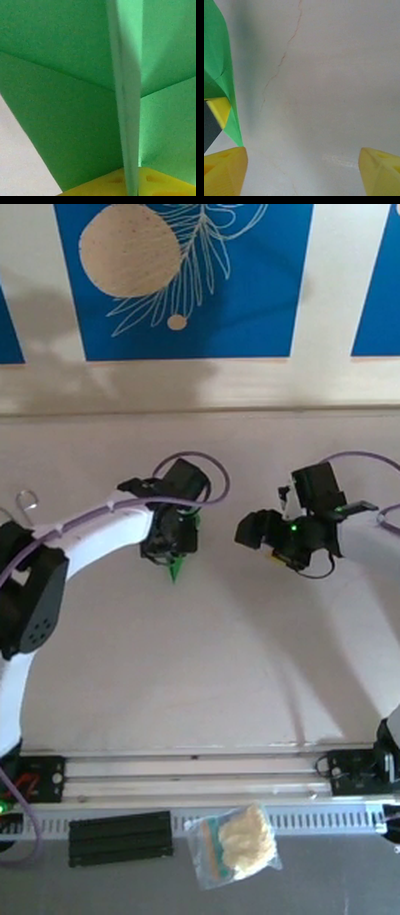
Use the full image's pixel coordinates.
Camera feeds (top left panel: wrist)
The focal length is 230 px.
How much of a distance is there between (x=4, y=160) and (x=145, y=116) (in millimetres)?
82

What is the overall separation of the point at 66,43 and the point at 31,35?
14 millimetres

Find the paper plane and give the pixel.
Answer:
(61,71)

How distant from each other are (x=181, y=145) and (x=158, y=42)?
0.151 feet

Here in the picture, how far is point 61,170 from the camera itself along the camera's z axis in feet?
0.312

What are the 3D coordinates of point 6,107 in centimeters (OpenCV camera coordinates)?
(-4.7, 0.5, 12.5)

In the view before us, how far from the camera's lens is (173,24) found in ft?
0.304

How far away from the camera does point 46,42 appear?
0.313 feet

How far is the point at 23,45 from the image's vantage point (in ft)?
0.309

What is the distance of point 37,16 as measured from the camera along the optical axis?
3.72 inches

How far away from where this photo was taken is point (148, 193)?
6.7 centimetres

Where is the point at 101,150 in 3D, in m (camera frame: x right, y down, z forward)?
(0.002, 0.021, 0.092)

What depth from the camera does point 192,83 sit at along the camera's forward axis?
0.311 feet

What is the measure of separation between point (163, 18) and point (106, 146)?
0.058 meters

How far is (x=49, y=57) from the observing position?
0.096m
